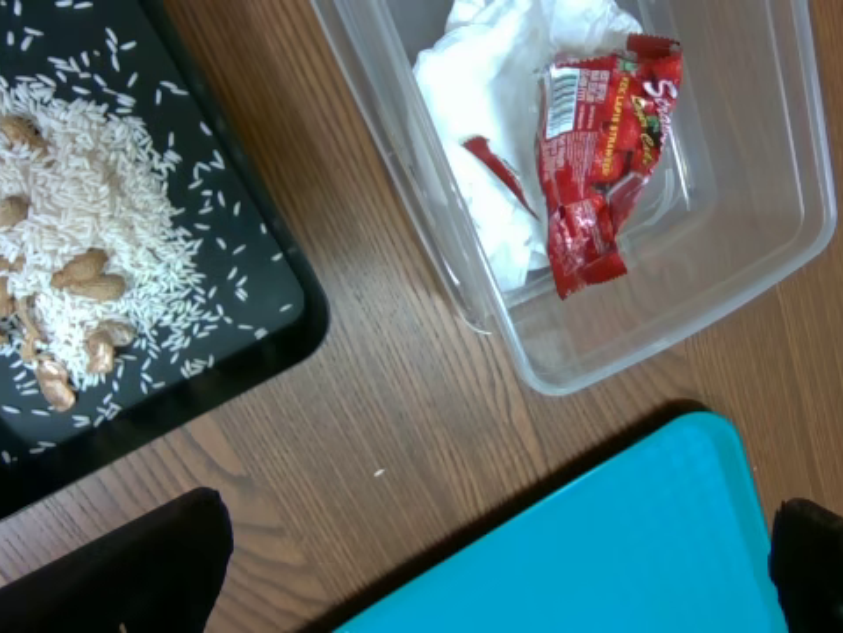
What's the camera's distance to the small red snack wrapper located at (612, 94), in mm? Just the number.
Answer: 267
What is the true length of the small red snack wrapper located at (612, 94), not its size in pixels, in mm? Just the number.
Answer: 112
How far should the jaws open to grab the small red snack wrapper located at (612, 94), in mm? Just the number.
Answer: 61
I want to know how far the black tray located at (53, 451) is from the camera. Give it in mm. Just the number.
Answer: 275
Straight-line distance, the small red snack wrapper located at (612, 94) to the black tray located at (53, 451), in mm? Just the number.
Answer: 319
